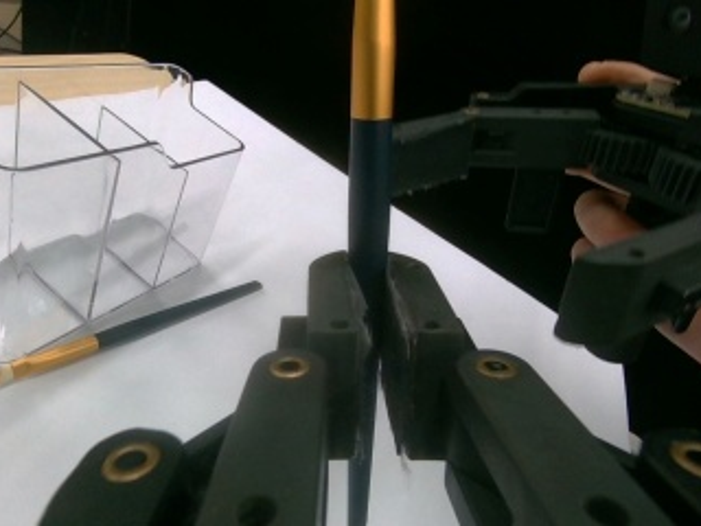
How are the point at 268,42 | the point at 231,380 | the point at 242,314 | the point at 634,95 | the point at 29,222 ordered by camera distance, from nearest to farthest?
the point at 29,222
the point at 634,95
the point at 231,380
the point at 242,314
the point at 268,42

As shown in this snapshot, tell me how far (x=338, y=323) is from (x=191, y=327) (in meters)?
0.199

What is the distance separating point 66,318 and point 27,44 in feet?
4.049

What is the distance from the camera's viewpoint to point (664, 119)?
158 millimetres

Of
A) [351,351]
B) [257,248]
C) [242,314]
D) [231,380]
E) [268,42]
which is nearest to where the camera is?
[351,351]

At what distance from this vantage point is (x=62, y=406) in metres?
0.187

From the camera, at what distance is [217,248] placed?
305 mm

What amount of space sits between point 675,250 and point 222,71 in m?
1.103

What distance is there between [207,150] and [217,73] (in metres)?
0.918

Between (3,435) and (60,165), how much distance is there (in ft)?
0.349

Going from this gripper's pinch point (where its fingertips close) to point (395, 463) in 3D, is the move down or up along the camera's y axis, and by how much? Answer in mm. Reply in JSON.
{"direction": "down", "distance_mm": 97}

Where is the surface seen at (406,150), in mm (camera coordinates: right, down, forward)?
(19, -38, 163)

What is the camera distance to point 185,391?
0.718 ft

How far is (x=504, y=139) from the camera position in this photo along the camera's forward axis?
0.173 m

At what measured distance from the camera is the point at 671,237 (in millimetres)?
107

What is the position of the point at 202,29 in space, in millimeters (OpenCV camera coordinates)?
(-337, -531, 1051)

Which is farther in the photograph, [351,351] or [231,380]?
[231,380]

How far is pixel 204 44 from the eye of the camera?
1058mm

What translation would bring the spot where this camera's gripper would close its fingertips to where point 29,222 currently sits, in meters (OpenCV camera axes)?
(-0.109, -0.020, 0.037)

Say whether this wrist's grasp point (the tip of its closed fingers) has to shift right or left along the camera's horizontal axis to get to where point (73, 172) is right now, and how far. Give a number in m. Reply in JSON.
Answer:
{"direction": "left", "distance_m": 0.095}

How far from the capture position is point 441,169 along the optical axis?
175 mm

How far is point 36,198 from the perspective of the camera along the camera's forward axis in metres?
0.145

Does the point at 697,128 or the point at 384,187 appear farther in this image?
the point at 697,128

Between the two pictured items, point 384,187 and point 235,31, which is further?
point 235,31

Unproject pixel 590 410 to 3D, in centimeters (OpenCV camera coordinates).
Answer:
(17.5, 10.8, 35.8)

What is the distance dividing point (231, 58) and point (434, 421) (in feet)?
3.626

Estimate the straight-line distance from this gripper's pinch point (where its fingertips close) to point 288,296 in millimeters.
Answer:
194
